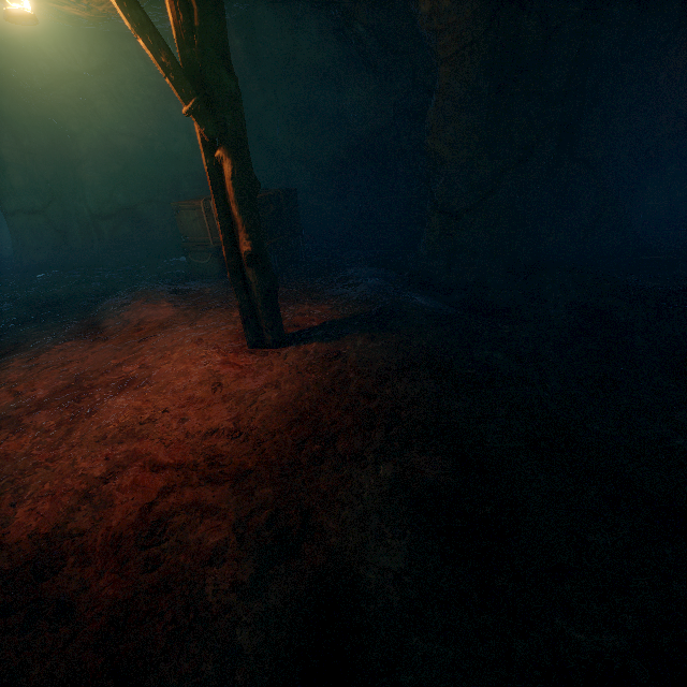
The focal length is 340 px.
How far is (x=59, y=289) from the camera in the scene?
8016 millimetres

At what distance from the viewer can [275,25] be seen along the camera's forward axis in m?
7.52

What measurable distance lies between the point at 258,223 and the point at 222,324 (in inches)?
84.7

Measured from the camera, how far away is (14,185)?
29.5ft

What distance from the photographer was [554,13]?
16.7ft

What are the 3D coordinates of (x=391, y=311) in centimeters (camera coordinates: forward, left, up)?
(551, -77, 51)

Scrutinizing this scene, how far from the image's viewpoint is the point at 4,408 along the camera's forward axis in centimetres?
398

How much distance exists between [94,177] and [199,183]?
107 inches

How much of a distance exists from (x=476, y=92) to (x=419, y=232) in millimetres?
3451

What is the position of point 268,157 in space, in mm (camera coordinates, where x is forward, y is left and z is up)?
(10664, 2316, 5782)

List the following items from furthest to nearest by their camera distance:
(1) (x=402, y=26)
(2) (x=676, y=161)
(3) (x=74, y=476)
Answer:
(2) (x=676, y=161)
(1) (x=402, y=26)
(3) (x=74, y=476)

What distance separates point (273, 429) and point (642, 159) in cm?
1077

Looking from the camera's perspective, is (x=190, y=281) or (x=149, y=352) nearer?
(x=149, y=352)

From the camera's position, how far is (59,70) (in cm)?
803

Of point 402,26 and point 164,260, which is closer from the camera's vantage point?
point 402,26

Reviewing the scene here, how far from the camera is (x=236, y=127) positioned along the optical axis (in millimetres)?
3621

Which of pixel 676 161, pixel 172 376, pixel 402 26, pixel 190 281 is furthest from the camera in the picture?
pixel 676 161

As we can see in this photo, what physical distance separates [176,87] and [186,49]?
382 mm

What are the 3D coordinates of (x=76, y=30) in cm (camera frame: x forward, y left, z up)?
(751, 583, 684)

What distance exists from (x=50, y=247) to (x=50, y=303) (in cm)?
370

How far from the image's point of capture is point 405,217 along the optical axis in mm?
8867

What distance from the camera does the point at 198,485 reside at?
2854 mm
